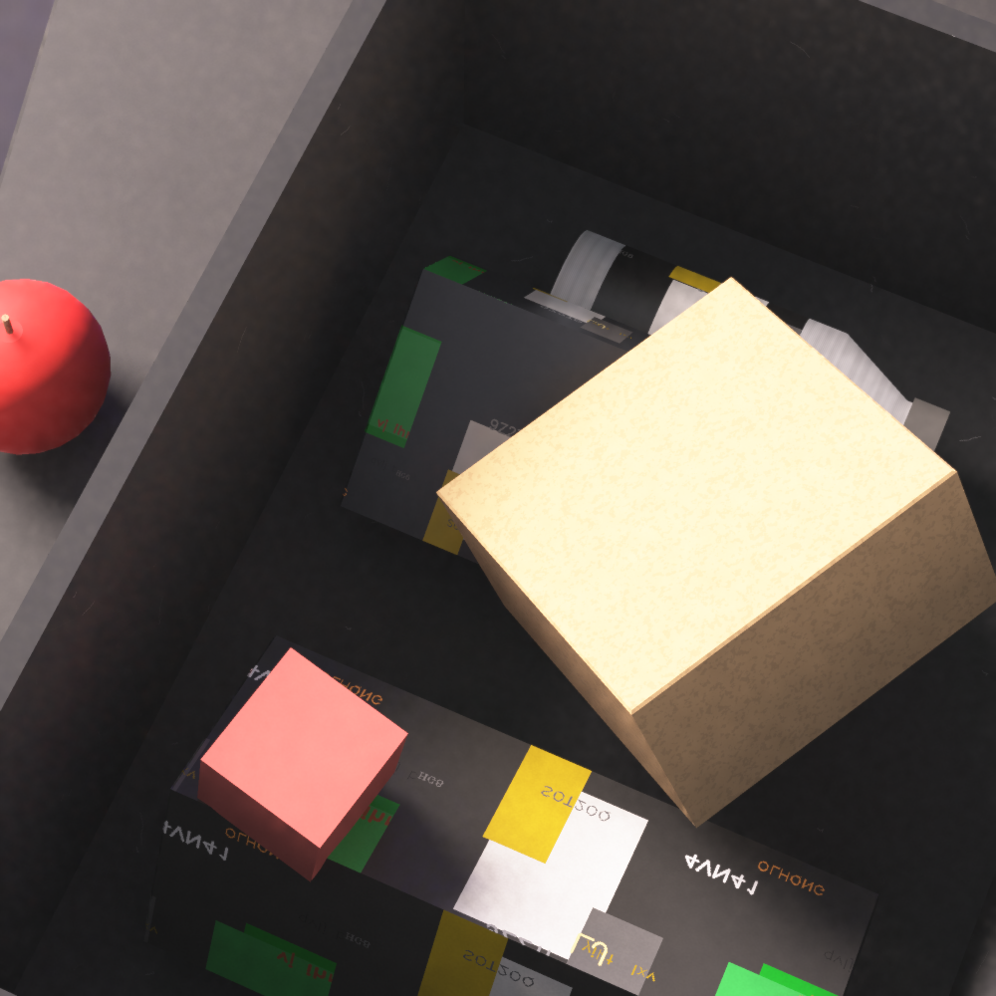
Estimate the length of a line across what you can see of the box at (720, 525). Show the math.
True span ≈ 13.1 cm
Edges: (603, 370), (857, 706)
Apparent span = √((857 − 603)² + (706 − 370)²) = 421 px
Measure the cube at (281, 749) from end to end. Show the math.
True span ≈ 4.8 cm
Edges: (236, 715), (363, 811)
Apparent span = √((363 − 236)² + (811 − 715)²) = 159 px
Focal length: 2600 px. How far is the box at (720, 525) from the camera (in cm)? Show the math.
Depth = focal length × true span / apparent span = 2600 × 13.1 / 421 = 80.9 cm
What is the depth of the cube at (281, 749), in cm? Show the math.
Depth = focal length × true span / apparent span = 2600 × 4.8 / 159 = 78.5 cm
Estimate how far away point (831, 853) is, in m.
0.874
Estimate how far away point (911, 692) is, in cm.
89.6
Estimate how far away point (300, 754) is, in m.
0.740
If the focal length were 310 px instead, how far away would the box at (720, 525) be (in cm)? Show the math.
Depth = focal length × true span / apparent span = 310 × 13.1 / 421 = 9.6 cm
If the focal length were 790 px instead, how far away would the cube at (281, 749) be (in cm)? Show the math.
Depth = focal length × true span / apparent span = 790 × 4.8 / 159 = 23.8 cm
